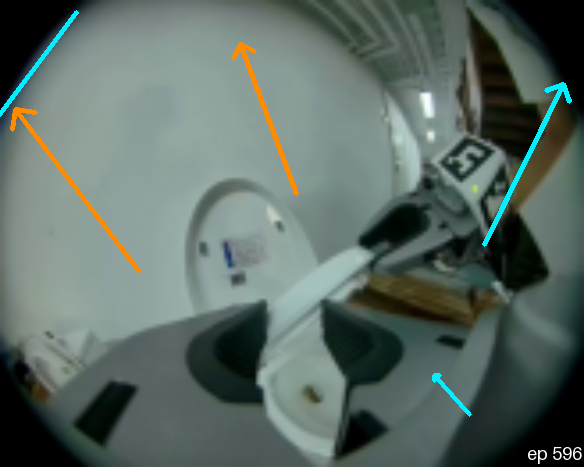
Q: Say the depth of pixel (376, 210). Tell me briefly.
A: 1.193 m, roughly.
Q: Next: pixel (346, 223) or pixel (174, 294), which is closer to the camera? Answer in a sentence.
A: It's pixel (174, 294).
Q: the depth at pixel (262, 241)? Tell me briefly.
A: Roughly 0.458 m from the viewpoint.
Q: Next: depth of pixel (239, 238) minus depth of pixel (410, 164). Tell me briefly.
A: Just about -1.629 m.
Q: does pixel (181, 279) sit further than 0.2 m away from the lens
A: yes
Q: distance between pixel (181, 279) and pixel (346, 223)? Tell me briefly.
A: Roughly 0.942 m.
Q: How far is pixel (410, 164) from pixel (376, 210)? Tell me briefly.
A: 2.094 m
